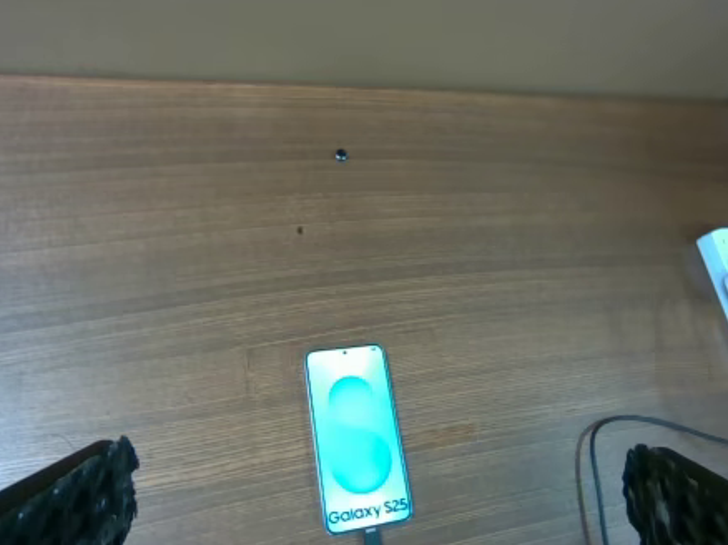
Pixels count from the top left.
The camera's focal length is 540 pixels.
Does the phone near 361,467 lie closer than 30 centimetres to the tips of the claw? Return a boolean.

false

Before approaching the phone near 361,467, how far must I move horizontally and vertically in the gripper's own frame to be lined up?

left by 2.3 centimetres / down by 25.2 centimetres

